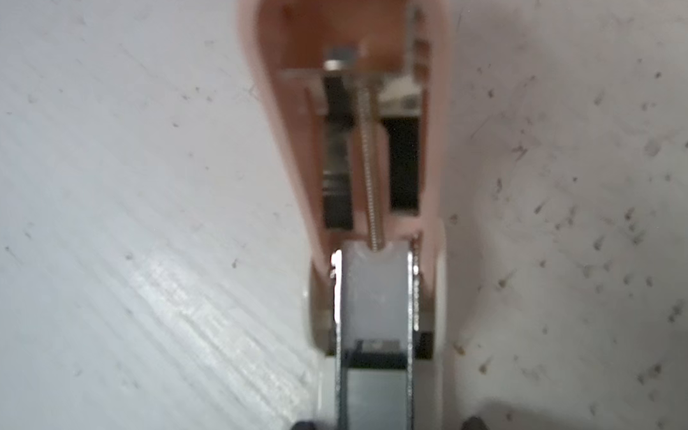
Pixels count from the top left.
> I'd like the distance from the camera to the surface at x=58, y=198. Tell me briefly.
The surface at x=58, y=198 sits about 12.0 cm away.
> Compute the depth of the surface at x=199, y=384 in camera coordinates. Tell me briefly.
It's roughly 10.9 cm from the lens.
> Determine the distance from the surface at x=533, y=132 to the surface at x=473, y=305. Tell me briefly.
About 4.2 cm.
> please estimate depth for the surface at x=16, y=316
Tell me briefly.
About 11.8 cm from the camera.
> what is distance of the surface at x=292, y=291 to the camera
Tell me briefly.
Its depth is about 10.7 cm.
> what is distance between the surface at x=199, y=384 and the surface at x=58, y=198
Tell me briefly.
I'd say 5.9 cm.
